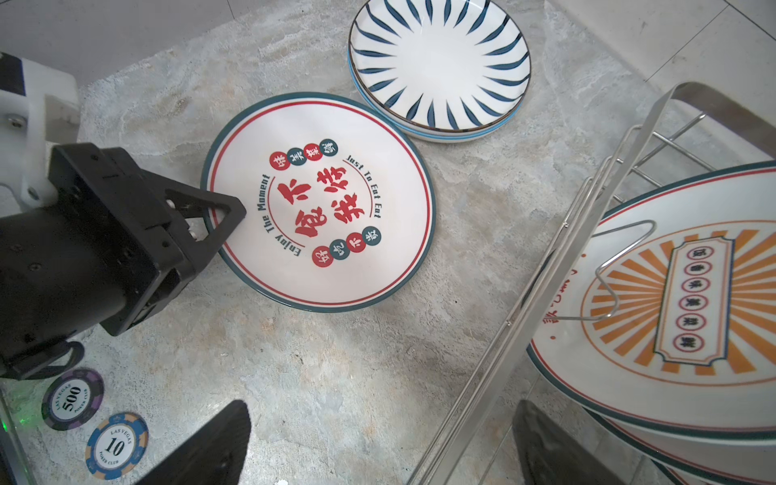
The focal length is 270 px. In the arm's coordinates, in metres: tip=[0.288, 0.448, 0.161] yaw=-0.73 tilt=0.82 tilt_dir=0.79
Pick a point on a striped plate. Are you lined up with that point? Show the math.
Striped plate: pixel (439, 63)
Spot straight below the gripper: (360, 389)
Gap right in the image ≈ 0.085 m
Gap up in the image ≈ 0.320 m
Image right, in the arm's axes = (cos(yaw), sin(yaw)) = (cos(-0.73), sin(-0.73)) = (0.745, -0.667)
Image up, in the arm's axes = (-sin(yaw), cos(yaw)) = (0.667, 0.745)
Move = gap right · image right + gap up · image up = 0.085 · (0.745, -0.667) + 0.320 · (0.667, 0.745) = (0.277, 0.182) m
New position = tip + move = (0.288, 0.448) + (0.277, 0.182) = (0.565, 0.630) m
Length of the move = √(0.277² + 0.182²) = 0.331 m
Lined up (within 0.02 m)? 0.331 ≥ 0.02, so no
